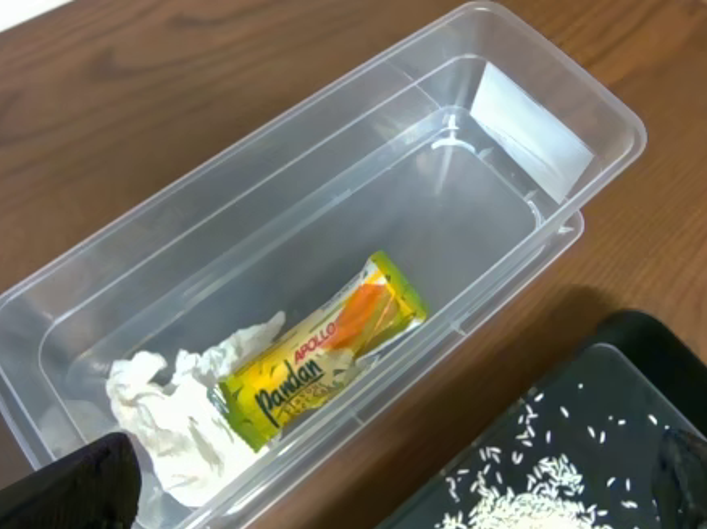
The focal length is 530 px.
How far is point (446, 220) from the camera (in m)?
0.367
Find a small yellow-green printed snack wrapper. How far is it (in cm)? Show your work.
Location: (302, 371)
Opposite edges: (232, 427), (405, 282)
Apparent span = sqrt((405 - 232)^2 + (427 - 282)^2) = 226 px
True span ≈ 13.1 cm
Depth = focal length * true span / apparent span = 530 * 13.1 / 226 = 30.7 cm
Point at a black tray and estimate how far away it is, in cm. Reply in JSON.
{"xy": [636, 387], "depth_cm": 32.3}
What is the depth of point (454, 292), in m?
0.347
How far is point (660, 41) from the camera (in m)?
0.445
